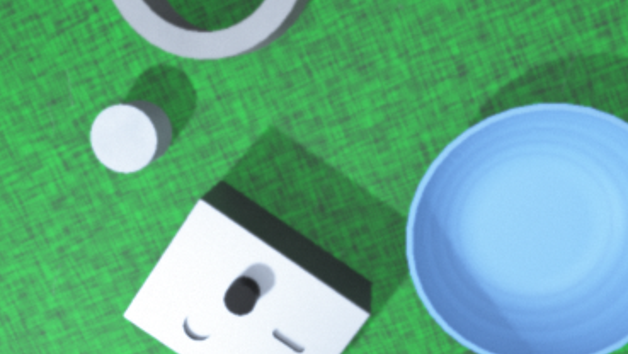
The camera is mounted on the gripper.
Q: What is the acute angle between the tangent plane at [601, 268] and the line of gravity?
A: 58 deg
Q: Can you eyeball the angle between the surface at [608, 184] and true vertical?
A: 57 deg
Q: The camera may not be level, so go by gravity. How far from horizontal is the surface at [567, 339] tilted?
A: 54 deg
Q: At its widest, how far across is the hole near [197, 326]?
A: 17 mm
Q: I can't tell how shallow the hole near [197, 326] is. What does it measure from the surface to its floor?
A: 4 mm
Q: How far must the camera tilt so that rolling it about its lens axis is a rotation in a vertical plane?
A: 78 deg
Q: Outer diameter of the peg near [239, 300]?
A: 17 mm
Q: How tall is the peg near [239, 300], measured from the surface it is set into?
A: 13 mm
